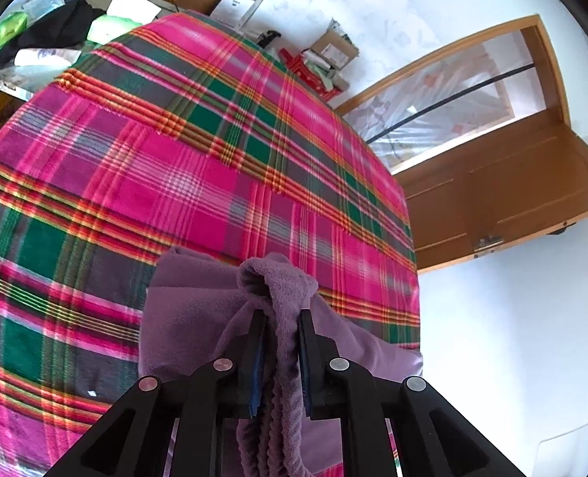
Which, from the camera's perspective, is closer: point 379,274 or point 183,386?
point 183,386

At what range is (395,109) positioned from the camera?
1.498m

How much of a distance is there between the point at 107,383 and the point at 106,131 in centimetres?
21.0

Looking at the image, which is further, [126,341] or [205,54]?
[205,54]

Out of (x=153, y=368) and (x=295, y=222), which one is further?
(x=295, y=222)

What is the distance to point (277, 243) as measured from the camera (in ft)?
0.885

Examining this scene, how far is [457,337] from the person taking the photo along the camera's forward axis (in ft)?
3.680

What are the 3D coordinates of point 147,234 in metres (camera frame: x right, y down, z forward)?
(-0.116, -0.004, 0.172)

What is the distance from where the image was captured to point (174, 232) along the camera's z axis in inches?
7.50

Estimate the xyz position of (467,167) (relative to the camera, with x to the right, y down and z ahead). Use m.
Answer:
(1.195, -0.507, 1.357)

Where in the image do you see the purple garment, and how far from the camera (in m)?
(191, 310), 0.149 m

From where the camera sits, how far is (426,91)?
1.308 metres

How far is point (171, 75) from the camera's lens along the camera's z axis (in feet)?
0.748

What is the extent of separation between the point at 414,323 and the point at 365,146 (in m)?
0.447

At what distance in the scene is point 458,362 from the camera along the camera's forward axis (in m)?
1.041

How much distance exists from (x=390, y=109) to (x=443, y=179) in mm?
620

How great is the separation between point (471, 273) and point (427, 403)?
5.183ft

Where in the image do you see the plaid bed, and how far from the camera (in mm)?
(191, 170), 219 mm

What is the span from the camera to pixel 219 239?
22.0 cm
